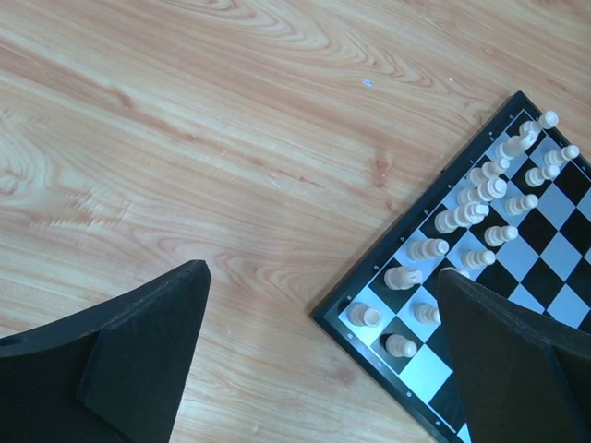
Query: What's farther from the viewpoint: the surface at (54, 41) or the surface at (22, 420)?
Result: the surface at (54, 41)
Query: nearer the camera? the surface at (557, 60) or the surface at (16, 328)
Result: the surface at (16, 328)
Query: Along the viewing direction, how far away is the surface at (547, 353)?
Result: 7.2 cm
